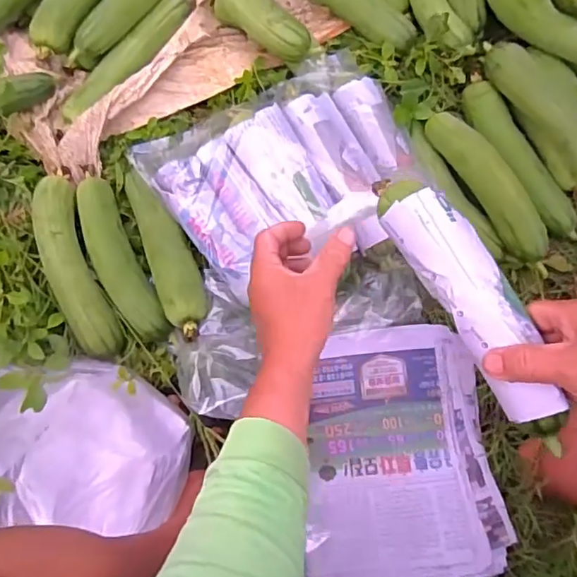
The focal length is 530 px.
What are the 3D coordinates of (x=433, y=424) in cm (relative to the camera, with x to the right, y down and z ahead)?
(18.2, 16.9, 67.7)

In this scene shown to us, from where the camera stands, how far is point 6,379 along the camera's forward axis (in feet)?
1.813

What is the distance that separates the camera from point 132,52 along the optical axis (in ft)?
2.362

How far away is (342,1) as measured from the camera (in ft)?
2.416

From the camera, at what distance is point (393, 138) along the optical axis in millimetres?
670

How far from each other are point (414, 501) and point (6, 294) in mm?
550

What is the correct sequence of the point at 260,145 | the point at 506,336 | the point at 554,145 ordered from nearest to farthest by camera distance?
the point at 506,336 → the point at 260,145 → the point at 554,145

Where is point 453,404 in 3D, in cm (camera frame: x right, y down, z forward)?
(20.6, 14.5, 67.9)

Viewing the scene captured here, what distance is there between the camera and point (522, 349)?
0.402 metres

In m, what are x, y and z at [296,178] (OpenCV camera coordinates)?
(0.009, -0.129, 0.613)

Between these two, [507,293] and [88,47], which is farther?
[88,47]

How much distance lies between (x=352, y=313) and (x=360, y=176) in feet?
0.564

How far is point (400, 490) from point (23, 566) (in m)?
0.470

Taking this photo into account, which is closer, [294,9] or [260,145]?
[260,145]

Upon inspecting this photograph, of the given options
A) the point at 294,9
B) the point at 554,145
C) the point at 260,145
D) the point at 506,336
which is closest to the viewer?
the point at 506,336

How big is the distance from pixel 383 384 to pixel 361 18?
50.6 centimetres

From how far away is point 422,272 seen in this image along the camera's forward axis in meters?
0.450

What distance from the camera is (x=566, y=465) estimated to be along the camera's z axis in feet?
1.911

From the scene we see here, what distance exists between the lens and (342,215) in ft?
1.727

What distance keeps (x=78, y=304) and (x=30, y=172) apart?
0.664 feet

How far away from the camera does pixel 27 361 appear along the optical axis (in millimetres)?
593

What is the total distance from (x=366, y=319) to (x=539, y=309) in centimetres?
25.7

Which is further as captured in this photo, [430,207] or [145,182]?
[145,182]
